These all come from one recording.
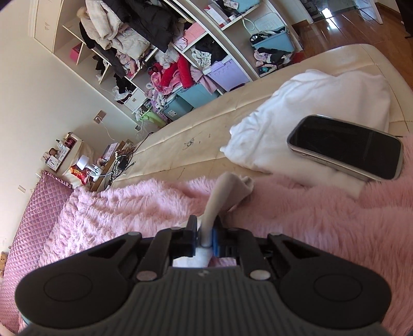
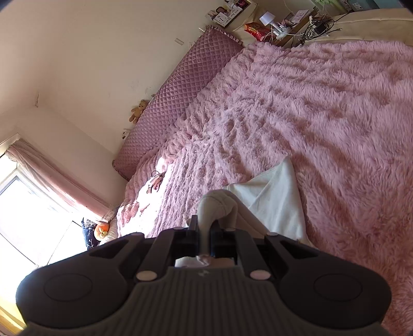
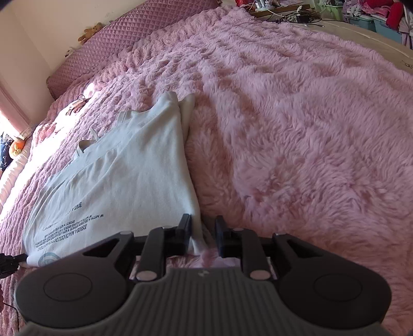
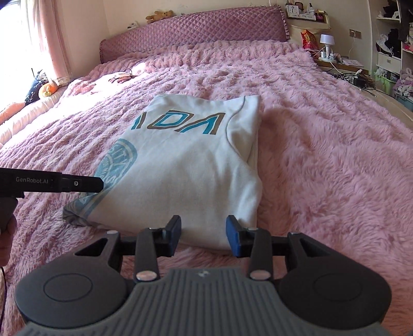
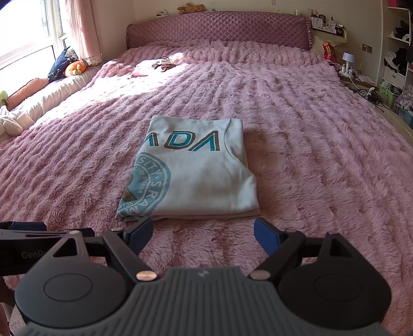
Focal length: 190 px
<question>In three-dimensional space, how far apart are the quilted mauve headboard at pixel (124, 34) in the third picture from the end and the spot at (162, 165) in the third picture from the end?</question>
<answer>Close to 1.84m.</answer>
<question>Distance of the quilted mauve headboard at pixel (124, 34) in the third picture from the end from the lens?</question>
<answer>It's 1.32m away.</answer>
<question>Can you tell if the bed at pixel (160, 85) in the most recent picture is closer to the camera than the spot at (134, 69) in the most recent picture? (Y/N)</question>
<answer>Y</answer>
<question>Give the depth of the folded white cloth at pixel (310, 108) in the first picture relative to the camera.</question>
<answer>It's about 0.25m away.</answer>
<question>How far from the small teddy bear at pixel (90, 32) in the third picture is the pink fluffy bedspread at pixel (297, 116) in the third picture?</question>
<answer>Around 2.26m.</answer>
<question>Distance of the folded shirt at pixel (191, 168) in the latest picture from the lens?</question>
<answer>It's roughly 0.35m from the lens.</answer>
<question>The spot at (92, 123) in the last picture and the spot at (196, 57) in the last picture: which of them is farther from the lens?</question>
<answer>The farther one is the spot at (196, 57) in the last picture.</answer>
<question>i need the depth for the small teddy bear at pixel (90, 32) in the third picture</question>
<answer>Looks like 1.35m.</answer>
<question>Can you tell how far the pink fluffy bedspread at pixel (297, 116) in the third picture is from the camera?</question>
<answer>0.18m or so.</answer>
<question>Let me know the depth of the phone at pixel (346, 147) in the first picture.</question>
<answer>About 0.17m from the camera.</answer>
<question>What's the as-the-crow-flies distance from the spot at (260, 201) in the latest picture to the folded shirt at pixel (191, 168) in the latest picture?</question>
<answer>Roughly 0.14m.</answer>
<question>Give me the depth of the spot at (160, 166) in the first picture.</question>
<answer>I'd estimate 0.62m.</answer>
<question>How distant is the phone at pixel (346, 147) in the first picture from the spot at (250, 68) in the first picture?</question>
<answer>It comes to 1.29m.</answer>
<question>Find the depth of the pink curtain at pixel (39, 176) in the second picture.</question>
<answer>Maybe 1.49m.</answer>
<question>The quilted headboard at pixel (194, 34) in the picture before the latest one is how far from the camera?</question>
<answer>Looks like 1.48m.</answer>
